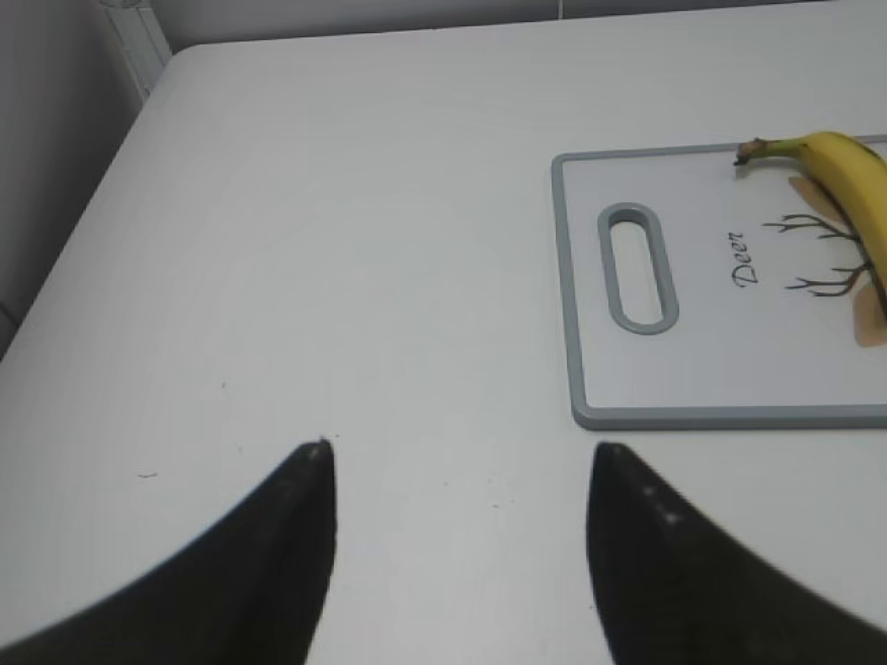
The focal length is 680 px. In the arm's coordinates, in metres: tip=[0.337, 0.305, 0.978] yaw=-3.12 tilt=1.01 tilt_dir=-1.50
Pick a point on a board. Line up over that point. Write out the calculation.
Board: at (693, 408)
Where the gripper would land: below the picture
Offset right in the picture: about 0.115 m
Offset up in the picture: about 0.138 m
Picture right, in the arm's axes = (cos(yaw), sin(yaw)) = (cos(-3.12), sin(-3.12)) = (-1.000, -0.022)
Picture up, in the arm's axes = (-sin(yaw), cos(yaw)) = (0.022, -1.000)
Move = offset right * picture right + offset up * picture up = 0.115 * (-1.000, -0.022) + 0.138 * (0.022, -1.000) = (-0.112, -0.141) m
Target = tip + move = (0.337, 0.305) + (-0.112, -0.141) = (0.225, 0.164) m
Distance to move = sqrt((-0.112)^2 + (-0.141)^2) = 0.180 m
Lined up before the move (within 0.02 m)? 0.180 >= 0.02, so no
